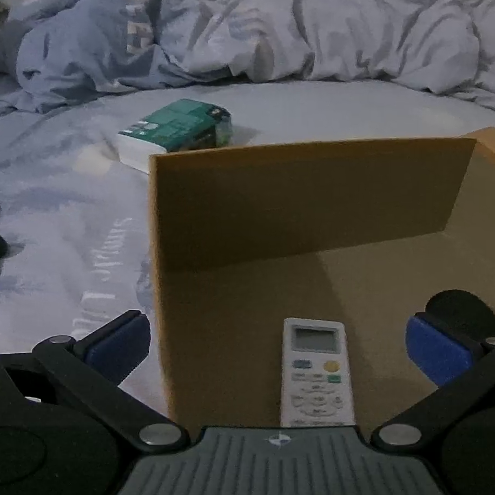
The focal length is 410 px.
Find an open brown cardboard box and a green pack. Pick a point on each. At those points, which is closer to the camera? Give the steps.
Open brown cardboard box: pixel (309, 197), depth ≈ 32.4 cm
Green pack: pixel (179, 130), depth ≈ 47.8 cm
Compare the depths: 32.4 < 47.8
Closer to the camera: open brown cardboard box
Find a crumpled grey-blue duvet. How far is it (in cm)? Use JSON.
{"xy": [271, 30], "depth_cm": 79.3}
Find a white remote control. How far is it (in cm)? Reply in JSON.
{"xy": [317, 373], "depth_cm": 25.1}
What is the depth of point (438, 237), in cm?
39.2
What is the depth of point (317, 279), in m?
0.338
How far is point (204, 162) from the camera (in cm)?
27.6
